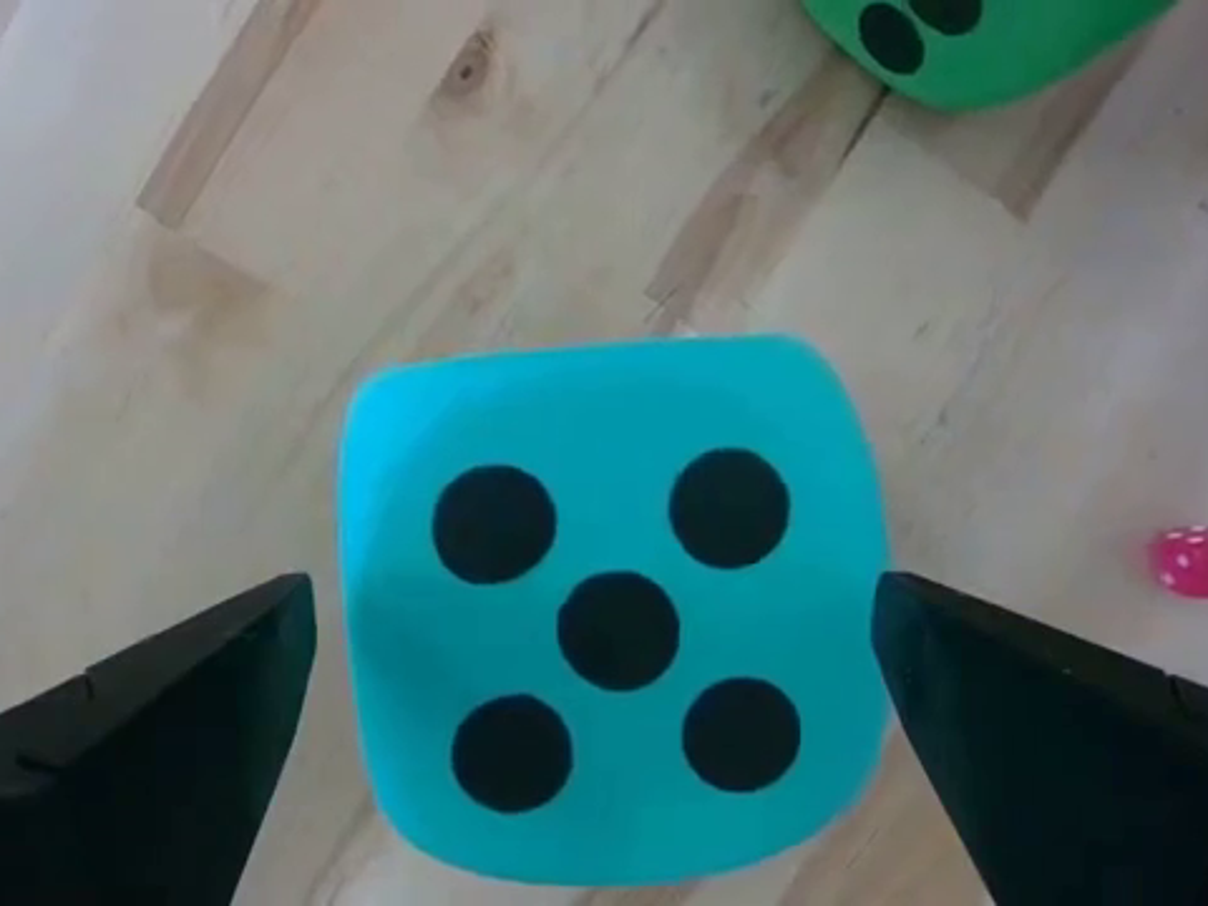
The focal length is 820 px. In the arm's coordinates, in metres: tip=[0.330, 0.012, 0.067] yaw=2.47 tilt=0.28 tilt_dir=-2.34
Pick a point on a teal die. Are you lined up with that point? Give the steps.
Teal die: at (615, 539)
Going straight down, the gripper lands at: (600, 601)
Error right in the picture ≈ 0.002 m
Error up in the picture ≈ 0.009 m
Picture right, in the arm's axes = (cos(yaw), sin(yaw)) = (cos(2.47), sin(2.47)) = (-0.783, 0.622)
Picture up, in the arm's axes = (-sin(yaw), cos(yaw)) = (-0.622, -0.783)
Move = error right × picture right + error up × picture up = 0.002 × (-0.783, 0.622) + 0.009 × (-0.622, -0.783) = (-0.007, -0.006) m
New position = tip + move = (0.330, 0.012) + (-0.007, -0.006) = (0.323, 0.006) m
Length of the move = √((-0.007)² + (-0.006)²) = 0.009 m
Lined up (within 0.02 m)? 0.009 < 0.02, so yes
